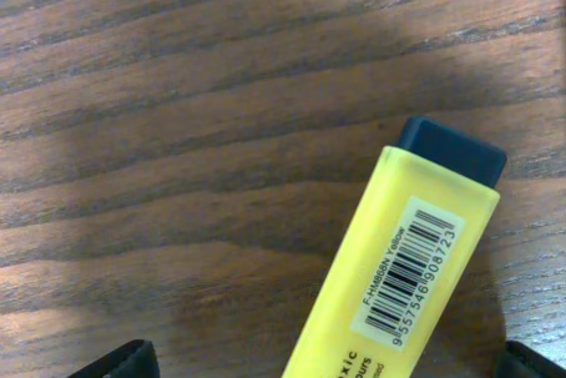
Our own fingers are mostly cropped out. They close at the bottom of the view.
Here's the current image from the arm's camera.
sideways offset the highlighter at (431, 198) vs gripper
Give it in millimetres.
For the highlighter at (431, 198): 22 millimetres right.
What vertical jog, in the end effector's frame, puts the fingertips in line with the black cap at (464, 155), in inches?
Move 1.9 inches up.
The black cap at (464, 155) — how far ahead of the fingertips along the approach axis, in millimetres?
About 7 millimetres along the axis.
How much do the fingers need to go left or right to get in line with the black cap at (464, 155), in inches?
1.1 inches right, roughly.
